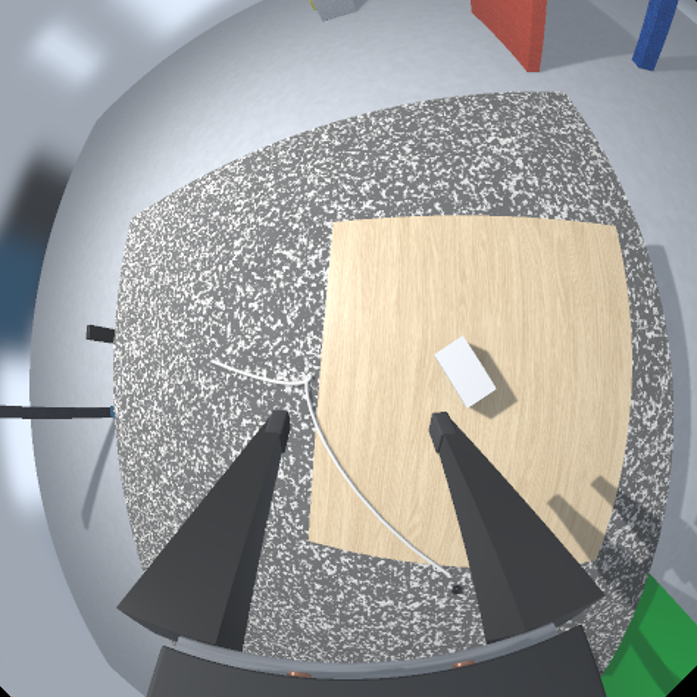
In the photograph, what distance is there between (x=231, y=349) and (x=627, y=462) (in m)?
0.600

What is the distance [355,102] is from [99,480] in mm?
2864

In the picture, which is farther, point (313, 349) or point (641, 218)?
point (641, 218)

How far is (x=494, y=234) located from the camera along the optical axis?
1.136 feet

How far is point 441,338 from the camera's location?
0.358 meters

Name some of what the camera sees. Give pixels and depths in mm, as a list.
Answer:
- block (465, 371): 312 mm

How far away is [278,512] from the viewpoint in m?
0.401

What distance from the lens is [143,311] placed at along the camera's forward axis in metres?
0.540

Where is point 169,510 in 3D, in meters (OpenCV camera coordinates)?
(-0.349, 0.328, 0.472)

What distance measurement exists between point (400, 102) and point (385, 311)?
1325 mm

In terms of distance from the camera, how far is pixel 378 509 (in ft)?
1.177

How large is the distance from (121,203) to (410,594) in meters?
2.796

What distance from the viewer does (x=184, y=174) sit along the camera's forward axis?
148.8 centimetres

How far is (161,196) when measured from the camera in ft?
5.054

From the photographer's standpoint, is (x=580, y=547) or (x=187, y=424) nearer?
(x=580, y=547)

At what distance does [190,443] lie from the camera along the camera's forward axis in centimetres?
46.4

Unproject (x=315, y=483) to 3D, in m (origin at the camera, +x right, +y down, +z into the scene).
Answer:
(-0.044, 0.185, 0.388)
